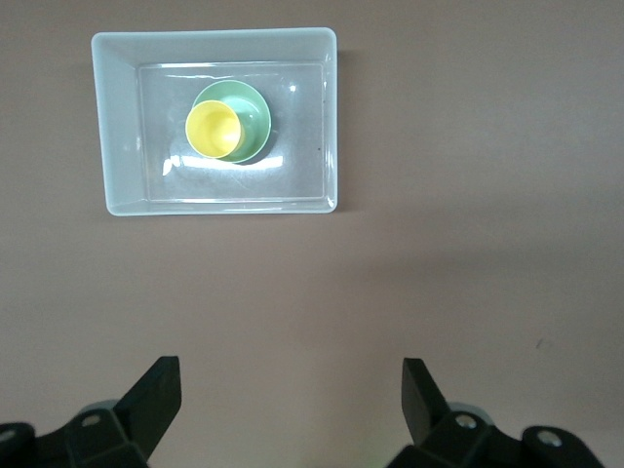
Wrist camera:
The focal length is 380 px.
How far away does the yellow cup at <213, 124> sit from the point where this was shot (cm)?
The yellow cup at <213, 124> appears at a camera distance of 53.9 centimeters.
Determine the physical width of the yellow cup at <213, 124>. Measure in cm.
The yellow cup at <213, 124> is approximately 7.8 centimeters in width.
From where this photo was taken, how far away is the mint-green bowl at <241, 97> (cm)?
The range from the camera to the mint-green bowl at <241, 97> is 58.8 centimeters.
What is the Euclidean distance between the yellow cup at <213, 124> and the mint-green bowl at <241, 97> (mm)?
The distance from the yellow cup at <213, 124> to the mint-green bowl at <241, 97> is 81 millimeters.
